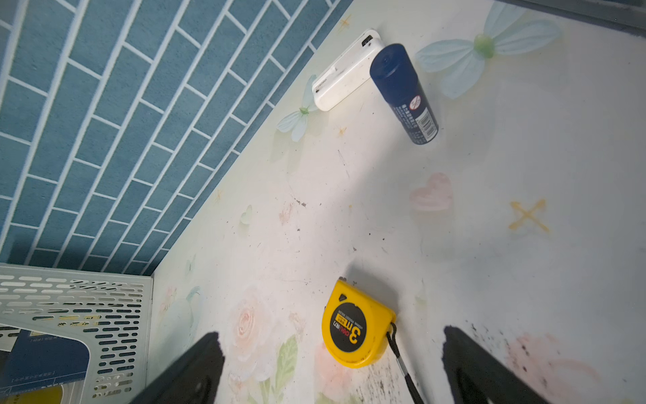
Measure how far the blue tube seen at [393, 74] sits above or below the gripper's centerline in the wrist view.
4 inches up
What's the spacing between the jaw tips and the yellow tape measure?
4 inches
Tell me which way, left or right, the TCP should go for the blue tube.
Right
What's the approach distance from the fingertips to the blue tube?
4 inches
